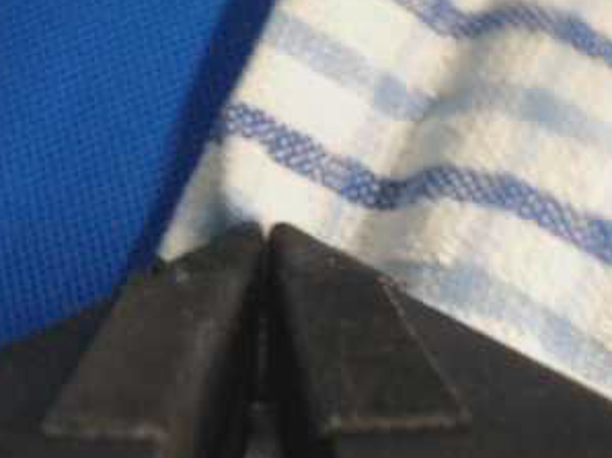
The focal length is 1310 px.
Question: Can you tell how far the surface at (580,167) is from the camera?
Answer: 16.2 cm

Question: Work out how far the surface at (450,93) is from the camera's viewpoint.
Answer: 17.0 cm

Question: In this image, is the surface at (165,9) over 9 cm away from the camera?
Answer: yes

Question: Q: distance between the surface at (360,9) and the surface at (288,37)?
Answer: 1.1 cm

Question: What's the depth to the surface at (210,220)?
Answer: 15.9 cm

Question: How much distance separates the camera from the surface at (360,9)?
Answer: 17.0 cm

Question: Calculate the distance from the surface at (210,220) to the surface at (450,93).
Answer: 3.6 cm

